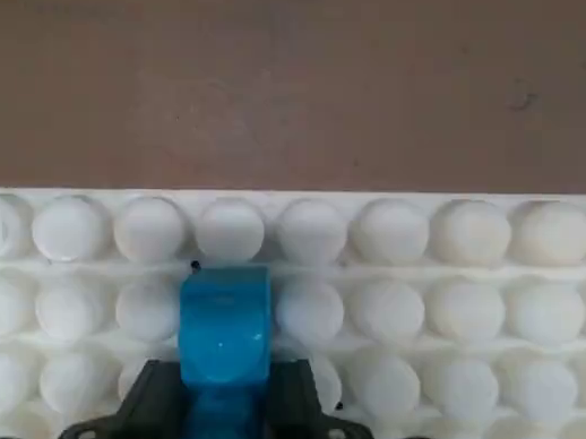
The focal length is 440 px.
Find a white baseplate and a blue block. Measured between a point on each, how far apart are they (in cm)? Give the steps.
White baseplate: at (433, 308), depth ≈ 17.4 cm
Blue block: at (224, 342), depth ≈ 12.6 cm
Gap in the image plane ≈ 8.0 cm
Depth gap = 17.4 − 12.6 = 4.8 cm
Distance = √(gap in the image plane² + depth gap²) = √(8.0² + 4.8²) = 9.3 cm
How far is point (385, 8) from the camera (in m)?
0.19
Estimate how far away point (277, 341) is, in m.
0.18
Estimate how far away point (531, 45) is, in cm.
19.5
